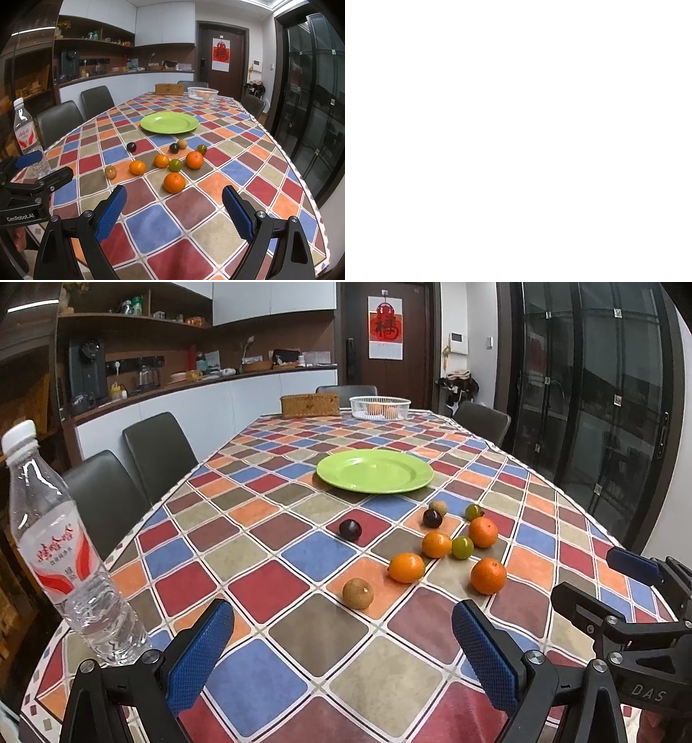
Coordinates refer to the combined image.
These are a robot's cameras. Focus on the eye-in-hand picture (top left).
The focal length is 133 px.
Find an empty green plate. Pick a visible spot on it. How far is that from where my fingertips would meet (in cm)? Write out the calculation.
Where the fingertips would meet: pixel (175, 185), depth: about 12.9 cm
Empty green plate: pixel (169, 123), depth: about 52.3 cm
Ahead = object depth - fingertip depth = 52.3 - 12.9 = 39.4 cm
Right of the fingertips: about -2.1 cm
Down from the fingertips: about -13.8 cm
Straight-line distance = sqrt(ahead^2 + right^2 + down^2) = sqrt(39.4^2 + (-2.1)^2 + (-13.8)^2) = 41.8 cm
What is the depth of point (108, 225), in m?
0.072
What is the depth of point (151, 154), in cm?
34.6
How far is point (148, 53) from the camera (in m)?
1.993
